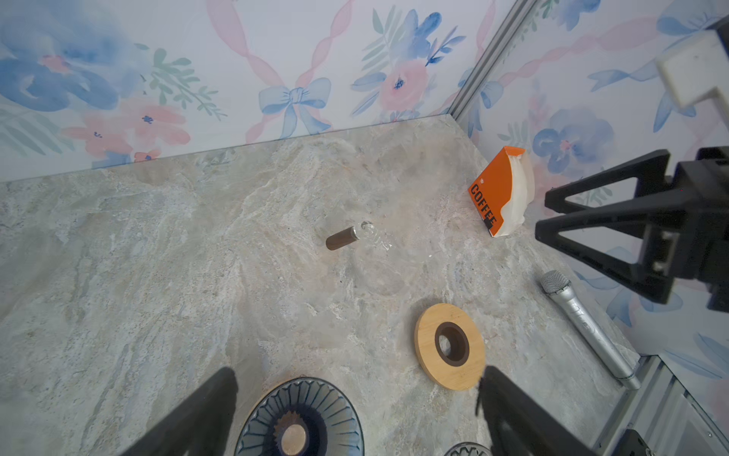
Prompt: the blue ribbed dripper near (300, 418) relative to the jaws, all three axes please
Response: 5.4 cm to the left, then 17.0 cm down, then 8.3 cm forward

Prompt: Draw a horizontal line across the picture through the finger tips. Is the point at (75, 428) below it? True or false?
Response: True

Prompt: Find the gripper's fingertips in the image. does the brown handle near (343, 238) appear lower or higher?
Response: Higher

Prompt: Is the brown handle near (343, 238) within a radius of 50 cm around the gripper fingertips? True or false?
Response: True

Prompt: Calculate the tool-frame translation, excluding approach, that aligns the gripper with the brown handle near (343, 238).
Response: 1.9 cm to the left, then 9.1 cm down

